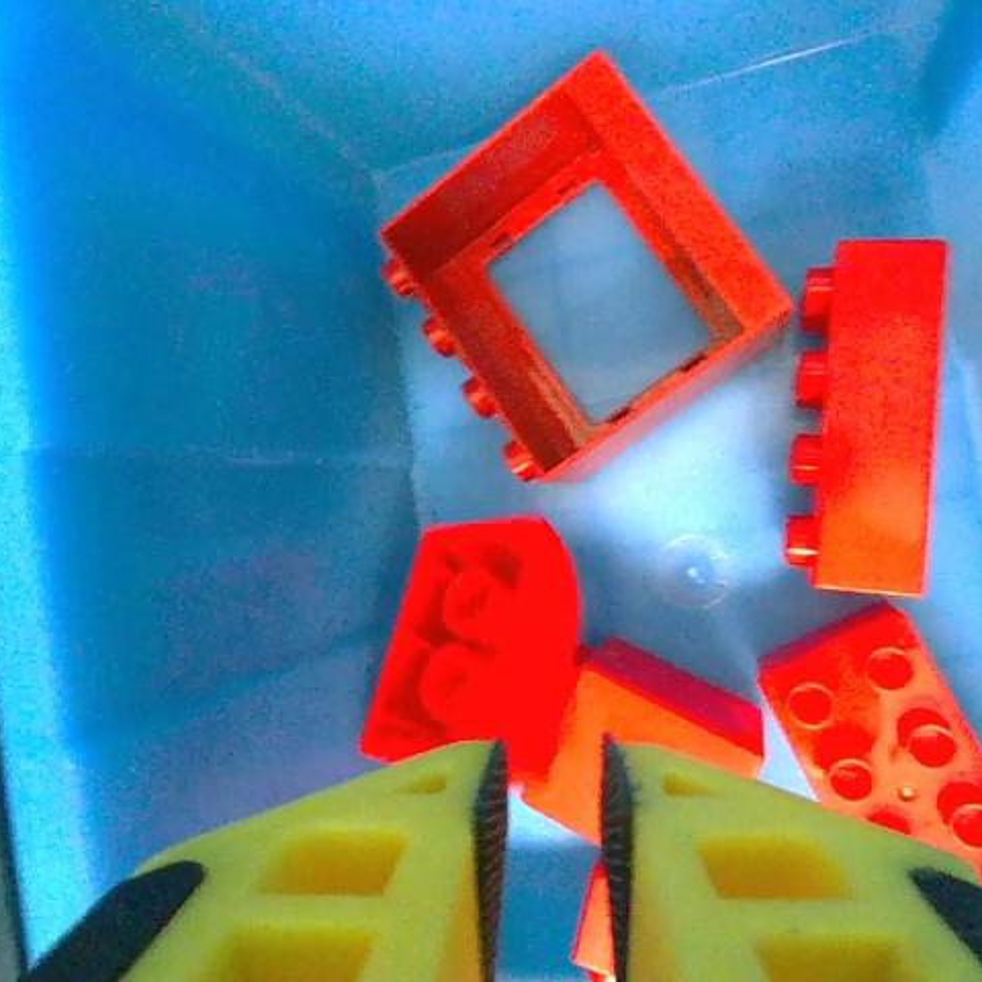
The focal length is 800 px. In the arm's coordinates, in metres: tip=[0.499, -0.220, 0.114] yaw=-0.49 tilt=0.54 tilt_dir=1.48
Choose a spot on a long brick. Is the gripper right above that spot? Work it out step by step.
Long brick: at (870, 416)
Going straight down, the gripper lands at: (633, 671)
Gap right in the picture ≈ 0.044 m
Gap up in the picture ≈ 0.049 m
Picture right, in the arm's axes = (cos(yaw), sin(yaw)) = (cos(-0.49), sin(-0.49)) = (0.882, -0.471)
Picture up, in the arm's axes = (-sin(yaw), cos(yaw)) = (0.471, 0.882)
Move = gap right × picture right + gap up × picture up = 0.044 × (0.882, -0.471) + 0.049 × (0.471, 0.882) = (0.062, 0.022) m
New position = tip + move = (0.499, -0.220) + (0.062, 0.022) = (0.561, -0.198) m
Distance to move = √(0.062² + 0.022²) = 0.066 m
Lined up (within 0.02 m)? 0.066 ≥ 0.02, so no
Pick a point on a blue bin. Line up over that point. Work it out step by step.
Blue bin: at (158, 410)
Going straight down, the gripper lands at: (633, 671)
Gap right in the picture ≈ -0.062 m
Gap up in the picture ≈ 0.046 m
Picture right, in the arm's axes = (cos(yaw), sin(yaw)) = (cos(-0.49), sin(-0.49)) = (0.882, -0.471)
Picture up, in the arm's axes = (-sin(yaw), cos(yaw)) = (0.471, 0.882)
Move = gap right × picture right + gap up × picture up = -0.062 × (0.882, -0.471) + 0.046 × (0.471, 0.882) = (-0.033, 0.070) m
New position = tip + move = (0.499, -0.220) + (-0.033, 0.070) = (0.466, -0.150) m
Distance to move = √((-0.033)² + 0.070²) = 0.077 m
Lined up already (within 0.02 m)? 0.077 ≥ 0.02, so no
